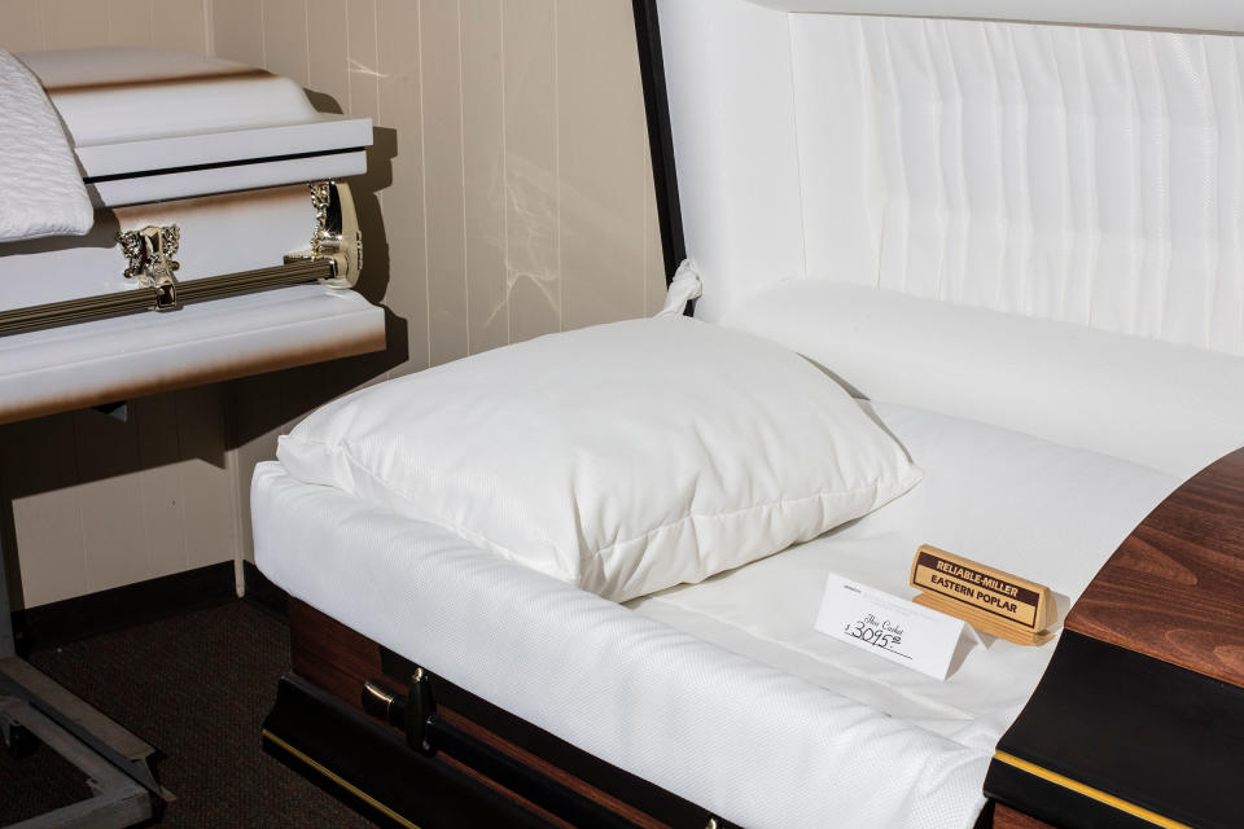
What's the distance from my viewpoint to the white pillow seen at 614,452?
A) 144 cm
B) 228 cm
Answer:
A)
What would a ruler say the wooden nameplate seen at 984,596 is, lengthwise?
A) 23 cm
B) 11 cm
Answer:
B)
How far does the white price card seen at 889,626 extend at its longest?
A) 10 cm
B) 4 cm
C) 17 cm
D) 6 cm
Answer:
A)
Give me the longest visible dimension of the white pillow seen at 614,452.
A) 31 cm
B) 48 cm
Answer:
B)
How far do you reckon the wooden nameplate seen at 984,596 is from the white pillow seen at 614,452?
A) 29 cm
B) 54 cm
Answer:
A)
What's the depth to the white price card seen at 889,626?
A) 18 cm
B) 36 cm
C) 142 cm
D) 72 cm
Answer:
C)
